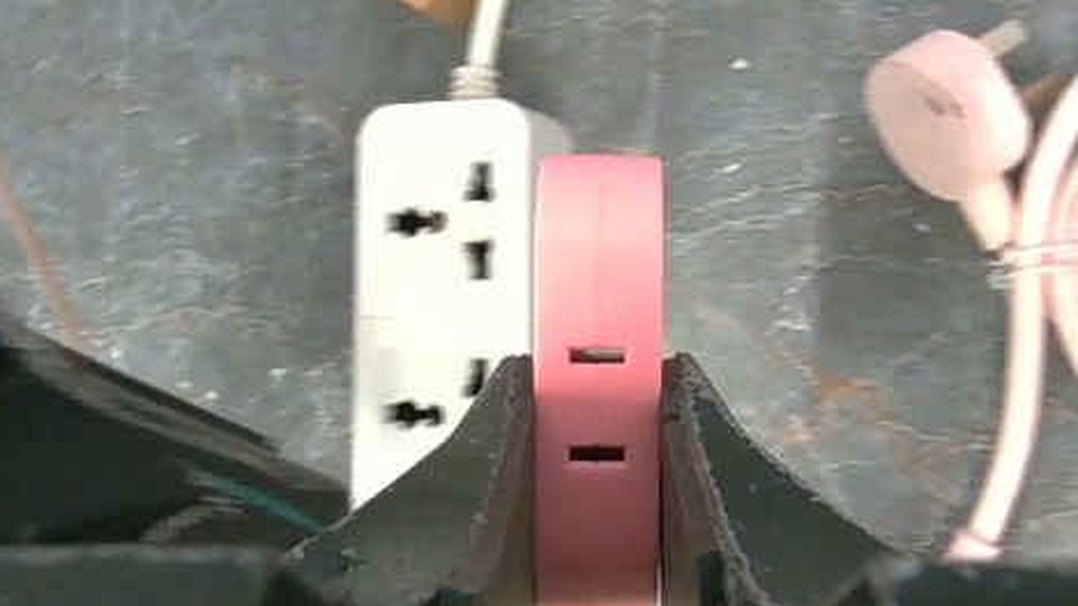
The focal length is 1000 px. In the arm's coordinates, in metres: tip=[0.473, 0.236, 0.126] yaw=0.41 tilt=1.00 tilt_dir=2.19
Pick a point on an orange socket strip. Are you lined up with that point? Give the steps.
Orange socket strip: pixel (600, 190)
Spot straight below the gripper: (742, 358)
Gap right in the picture ≈ 0.007 m, after correcting for the viewing angle (in raw pixels, the point is left of the landing spot)
Gap up in the picture ≈ 0.024 m
Picture right, in the arm's axes = (cos(yaw), sin(yaw)) = (cos(0.41), sin(0.41)) = (0.917, 0.399)
Picture up, in the arm's axes = (-sin(yaw), cos(yaw)) = (-0.399, 0.917)
Move = gap right × picture right + gap up × picture up = 0.007 × (0.917, 0.399) + 0.024 × (-0.399, 0.917) = (-0.003, 0.025) m
New position = tip + move = (0.473, 0.236) + (-0.003, 0.025) = (0.470, 0.261) m
Length of the move = √((-0.003)² + 0.025²) = 0.025 m
Lined up (within 0.02 m)? 0.025 ≥ 0.02, so no
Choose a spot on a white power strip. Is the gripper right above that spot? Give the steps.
White power strip: pixel (450, 153)
Spot straight below the gripper: (742, 358)
Gap right in the picture ≈ -0.069 m
Gap up in the picture ≈ 0.052 m
Picture right, in the arm's axes = (cos(yaw), sin(yaw)) = (cos(0.41), sin(0.41)) = (0.917, 0.399)
Picture up, in the arm's axes = (-sin(yaw), cos(yaw)) = (-0.399, 0.917)
Move = gap right × picture right + gap up × picture up = -0.069 × (0.917, 0.399) + 0.052 × (-0.399, 0.917) = (-0.084, 0.020) m
New position = tip + move = (0.473, 0.236) + (-0.084, 0.020) = (0.389, 0.256) m
Length of the move = √((-0.084)² + 0.020²) = 0.086 m
Lined up (within 0.02 m)? 0.086 ≥ 0.02, so no
